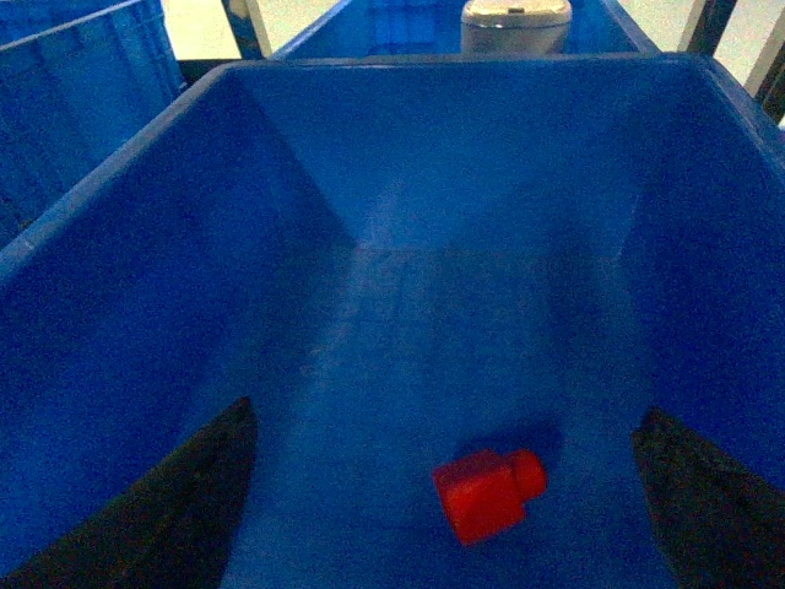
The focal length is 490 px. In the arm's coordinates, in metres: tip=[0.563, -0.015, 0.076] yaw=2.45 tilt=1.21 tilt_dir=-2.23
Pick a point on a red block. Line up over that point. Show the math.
Red block: pixel (487, 492)
Going straight down, the gripper lands at: (453, 588)
Error right in the image ≈ 0.021 m
Error up in the image ≈ 0.038 m
Image right, in the arm's axes = (cos(yaw), sin(yaw)) = (cos(2.45), sin(2.45)) = (-0.770, 0.638)
Image up, in the arm's axes = (-sin(yaw), cos(yaw)) = (-0.638, -0.770)
Move = error right × image right + error up × image up = 0.021 × (-0.770, 0.638) + 0.038 × (-0.638, -0.770) = (-0.040, -0.016) m
Target = tip + move = (0.563, -0.015) + (-0.040, -0.016) = (0.523, -0.031) m
Distance to move = √((-0.040)² + (-0.016)²) = 0.043 m
Already lined up (within 0.02 m)? 0.043 ≥ 0.02, so no
